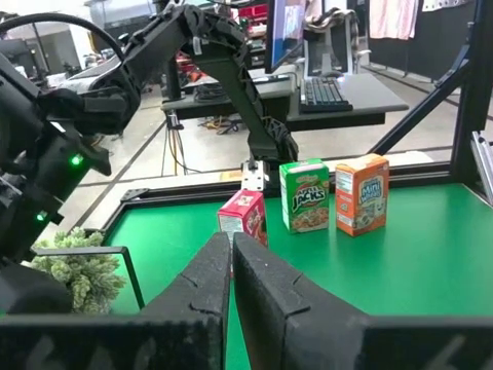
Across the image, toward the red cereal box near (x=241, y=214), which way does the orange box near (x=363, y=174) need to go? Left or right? left
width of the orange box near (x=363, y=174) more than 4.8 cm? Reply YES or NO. YES
